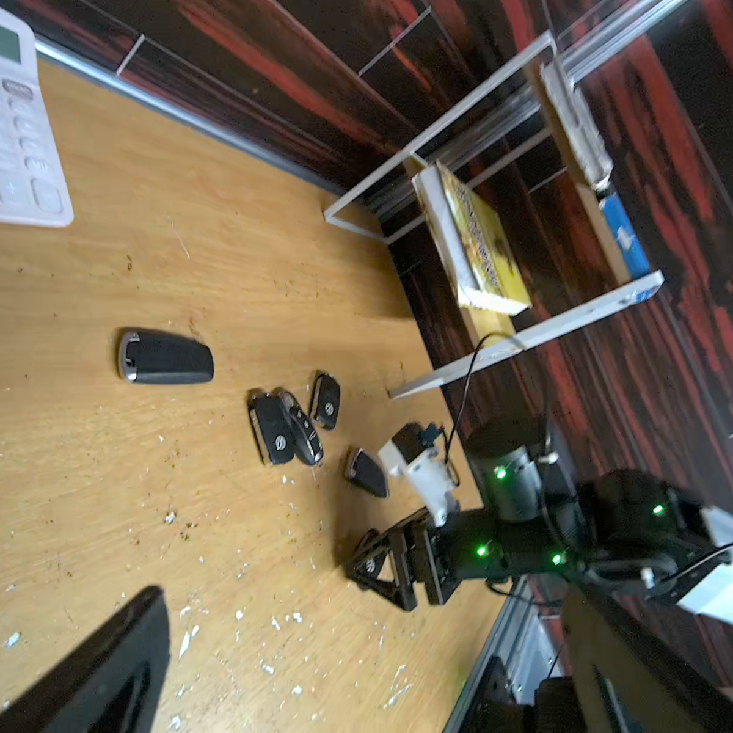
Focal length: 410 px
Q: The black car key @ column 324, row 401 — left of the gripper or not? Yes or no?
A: yes
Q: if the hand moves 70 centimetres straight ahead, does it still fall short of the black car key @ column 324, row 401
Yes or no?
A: no
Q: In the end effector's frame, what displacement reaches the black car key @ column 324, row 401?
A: 4.2 centimetres left, 15.7 centimetres down, 34.9 centimetres forward
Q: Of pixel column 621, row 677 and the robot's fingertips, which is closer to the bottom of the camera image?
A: pixel column 621, row 677
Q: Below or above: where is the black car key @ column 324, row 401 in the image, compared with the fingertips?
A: above
